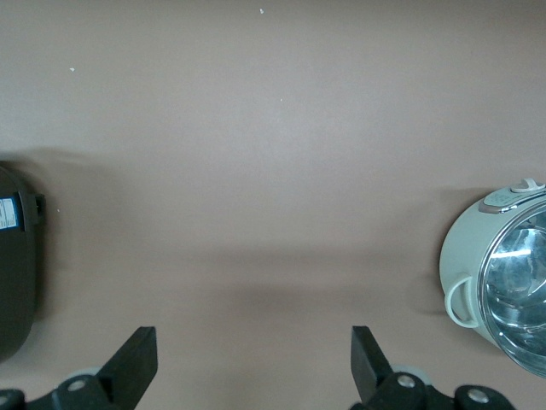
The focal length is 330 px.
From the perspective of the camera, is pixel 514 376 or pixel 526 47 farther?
pixel 514 376

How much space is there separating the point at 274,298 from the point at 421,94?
0.42m

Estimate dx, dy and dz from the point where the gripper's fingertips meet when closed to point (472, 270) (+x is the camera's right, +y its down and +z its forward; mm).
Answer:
(279, 22, 284)

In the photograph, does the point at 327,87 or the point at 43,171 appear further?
the point at 43,171

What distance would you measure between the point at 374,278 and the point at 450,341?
6.89 inches

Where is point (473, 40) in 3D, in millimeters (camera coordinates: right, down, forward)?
(315, -268, 523)

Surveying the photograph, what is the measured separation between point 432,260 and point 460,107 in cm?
25.7

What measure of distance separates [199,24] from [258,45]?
0.10 meters

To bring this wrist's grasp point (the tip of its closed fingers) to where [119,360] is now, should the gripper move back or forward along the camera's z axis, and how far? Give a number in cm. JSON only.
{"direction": "back", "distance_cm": 4.4}

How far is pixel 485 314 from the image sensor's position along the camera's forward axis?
0.44 meters

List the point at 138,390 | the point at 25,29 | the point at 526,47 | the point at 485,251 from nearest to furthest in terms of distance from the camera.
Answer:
the point at 138,390
the point at 485,251
the point at 526,47
the point at 25,29

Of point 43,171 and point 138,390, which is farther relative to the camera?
point 43,171

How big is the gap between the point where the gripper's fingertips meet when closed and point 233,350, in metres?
0.47

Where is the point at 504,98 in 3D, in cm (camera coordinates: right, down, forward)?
(37.0, -17.8, 52.9)

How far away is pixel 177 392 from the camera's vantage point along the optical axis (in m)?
0.60

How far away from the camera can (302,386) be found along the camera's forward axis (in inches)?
23.29

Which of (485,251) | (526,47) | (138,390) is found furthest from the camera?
(526,47)

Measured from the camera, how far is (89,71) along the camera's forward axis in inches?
21.97

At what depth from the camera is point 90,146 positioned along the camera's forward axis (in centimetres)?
57.0

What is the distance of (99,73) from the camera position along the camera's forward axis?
1.829 ft

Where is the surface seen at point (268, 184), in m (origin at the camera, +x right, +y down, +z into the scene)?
(-0.012, -0.042, 0.561)

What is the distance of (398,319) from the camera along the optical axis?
57.2 cm

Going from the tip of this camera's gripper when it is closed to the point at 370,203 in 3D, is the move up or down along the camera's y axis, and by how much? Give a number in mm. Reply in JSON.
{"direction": "up", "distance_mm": 71}

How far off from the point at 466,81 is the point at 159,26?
0.51m

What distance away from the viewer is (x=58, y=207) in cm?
58.4

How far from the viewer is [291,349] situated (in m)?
0.59

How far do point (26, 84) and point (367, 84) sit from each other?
579mm
